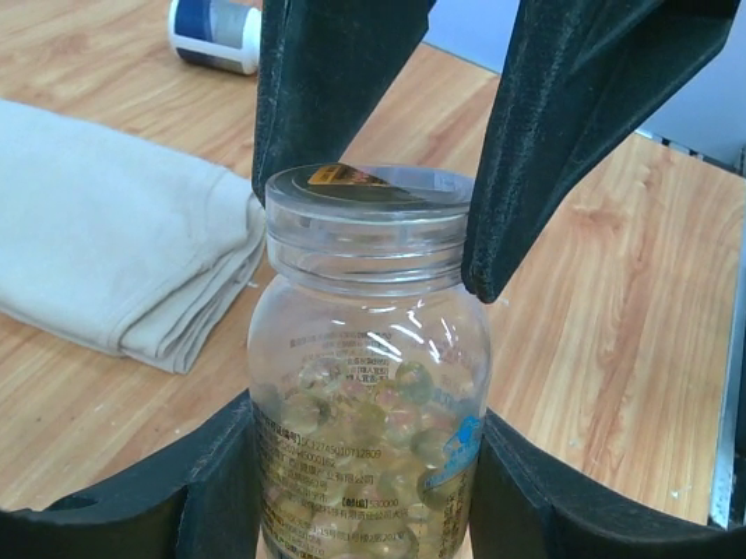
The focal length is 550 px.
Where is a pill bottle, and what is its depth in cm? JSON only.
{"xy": [370, 338], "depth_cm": 9.5}
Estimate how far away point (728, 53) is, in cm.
52.4
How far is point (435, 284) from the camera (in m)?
0.10
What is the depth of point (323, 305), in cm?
9.5
